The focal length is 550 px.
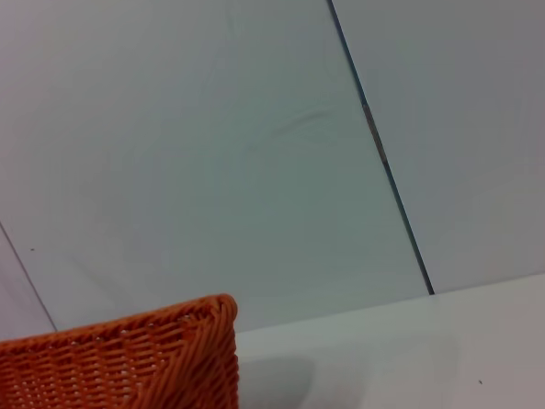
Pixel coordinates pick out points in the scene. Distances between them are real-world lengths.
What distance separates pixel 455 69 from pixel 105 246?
0.439 meters

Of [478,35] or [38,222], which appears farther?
[38,222]

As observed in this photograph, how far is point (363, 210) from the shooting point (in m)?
0.534

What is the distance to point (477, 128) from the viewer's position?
1.545 feet

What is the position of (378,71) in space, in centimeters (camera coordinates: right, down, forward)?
(9.1, -11.5, 47.9)

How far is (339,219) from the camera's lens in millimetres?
548

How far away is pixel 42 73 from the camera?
59.8 centimetres

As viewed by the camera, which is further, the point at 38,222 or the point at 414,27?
the point at 38,222

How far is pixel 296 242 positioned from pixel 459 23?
258mm

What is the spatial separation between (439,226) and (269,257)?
0.181 meters

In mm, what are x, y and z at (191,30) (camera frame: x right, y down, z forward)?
(-75, -162, 522)

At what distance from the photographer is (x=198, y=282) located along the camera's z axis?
2.111 feet

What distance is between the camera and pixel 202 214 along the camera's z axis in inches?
23.74

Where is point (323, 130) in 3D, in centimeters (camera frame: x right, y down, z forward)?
(4.8, -6.9, 51.7)

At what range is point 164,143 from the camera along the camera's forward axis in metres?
0.583

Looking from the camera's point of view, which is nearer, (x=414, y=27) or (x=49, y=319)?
(x=414, y=27)

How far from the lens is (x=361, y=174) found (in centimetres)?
52.1

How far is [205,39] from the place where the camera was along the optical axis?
1.709ft

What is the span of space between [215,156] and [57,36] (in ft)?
0.660

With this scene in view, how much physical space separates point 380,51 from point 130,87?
0.255 meters

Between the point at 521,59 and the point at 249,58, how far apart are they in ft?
0.758
